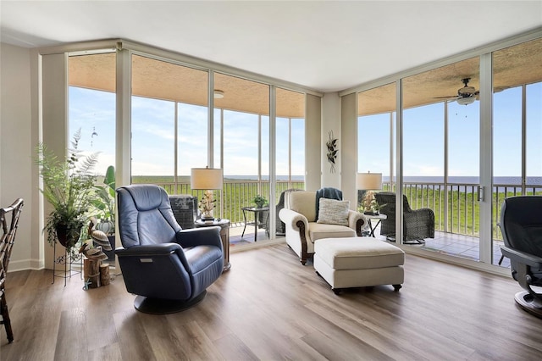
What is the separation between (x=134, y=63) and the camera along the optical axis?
3426 mm

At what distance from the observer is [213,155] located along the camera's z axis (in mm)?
3924

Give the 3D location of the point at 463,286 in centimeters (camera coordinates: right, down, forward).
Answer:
(208, 114, 274)

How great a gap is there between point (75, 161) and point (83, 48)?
144cm

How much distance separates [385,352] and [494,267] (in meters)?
2.48

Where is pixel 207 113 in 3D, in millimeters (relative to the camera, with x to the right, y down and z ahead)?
(-965, -1030, 3885)

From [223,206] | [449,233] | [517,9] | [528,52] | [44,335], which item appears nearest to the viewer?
[44,335]

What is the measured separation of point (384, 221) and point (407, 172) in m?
0.94

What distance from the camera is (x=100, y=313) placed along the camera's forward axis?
219 centimetres

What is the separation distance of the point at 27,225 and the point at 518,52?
6.60 m

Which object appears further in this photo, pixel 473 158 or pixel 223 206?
pixel 223 206

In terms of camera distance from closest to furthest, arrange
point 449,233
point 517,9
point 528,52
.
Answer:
point 517,9 → point 528,52 → point 449,233

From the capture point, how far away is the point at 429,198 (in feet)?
13.6

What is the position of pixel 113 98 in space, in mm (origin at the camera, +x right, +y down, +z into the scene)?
(-2049, -1060, 3295)

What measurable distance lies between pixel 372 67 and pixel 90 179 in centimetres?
421

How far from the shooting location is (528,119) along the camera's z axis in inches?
125

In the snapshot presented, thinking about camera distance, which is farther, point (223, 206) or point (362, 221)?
point (223, 206)

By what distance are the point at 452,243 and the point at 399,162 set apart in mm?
1437

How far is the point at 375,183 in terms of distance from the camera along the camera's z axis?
4.15 meters

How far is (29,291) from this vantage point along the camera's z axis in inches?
103

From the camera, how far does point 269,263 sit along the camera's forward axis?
3.47 meters

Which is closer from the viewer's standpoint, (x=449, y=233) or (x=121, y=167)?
(x=121, y=167)

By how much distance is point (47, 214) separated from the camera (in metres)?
3.27
